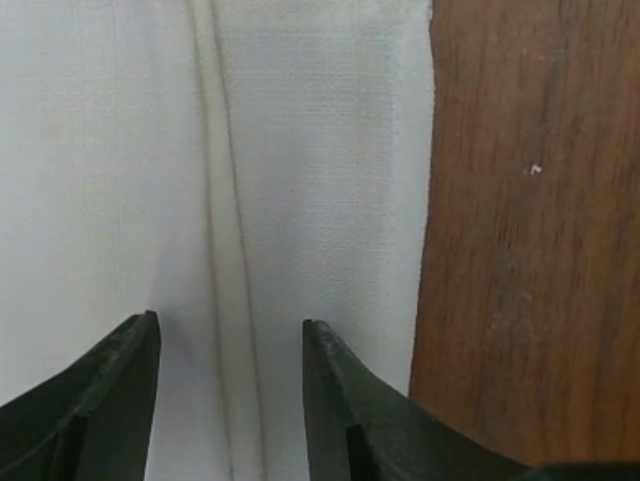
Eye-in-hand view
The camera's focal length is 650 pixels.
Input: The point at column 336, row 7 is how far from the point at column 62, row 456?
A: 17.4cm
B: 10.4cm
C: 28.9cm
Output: B
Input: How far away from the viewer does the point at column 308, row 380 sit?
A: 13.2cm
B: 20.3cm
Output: A
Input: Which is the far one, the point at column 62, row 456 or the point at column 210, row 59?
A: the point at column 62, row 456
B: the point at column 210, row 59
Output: B
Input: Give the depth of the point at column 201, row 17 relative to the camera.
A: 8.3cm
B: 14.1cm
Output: B
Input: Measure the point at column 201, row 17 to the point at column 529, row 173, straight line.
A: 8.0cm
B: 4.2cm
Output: A
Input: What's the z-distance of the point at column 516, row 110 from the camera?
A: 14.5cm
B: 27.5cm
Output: A
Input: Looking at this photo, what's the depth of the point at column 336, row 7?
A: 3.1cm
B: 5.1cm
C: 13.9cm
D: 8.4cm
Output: C
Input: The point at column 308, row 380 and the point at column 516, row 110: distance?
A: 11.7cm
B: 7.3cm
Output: B
